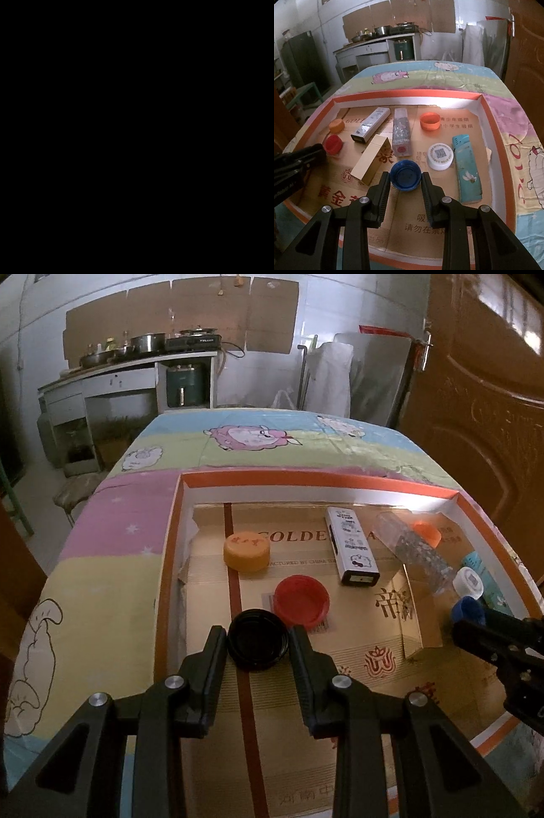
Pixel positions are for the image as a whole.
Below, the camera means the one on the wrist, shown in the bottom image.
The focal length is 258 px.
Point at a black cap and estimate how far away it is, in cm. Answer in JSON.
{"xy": [258, 644], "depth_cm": 12.1}
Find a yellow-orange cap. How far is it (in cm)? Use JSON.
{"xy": [246, 552], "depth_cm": 15.5}
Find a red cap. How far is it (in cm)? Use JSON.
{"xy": [303, 601], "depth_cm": 13.5}
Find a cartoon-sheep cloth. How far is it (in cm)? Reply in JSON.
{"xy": [115, 542], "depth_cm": 17.6}
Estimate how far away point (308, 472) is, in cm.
20.0
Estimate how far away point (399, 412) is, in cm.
88.6
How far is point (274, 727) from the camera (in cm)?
10.5
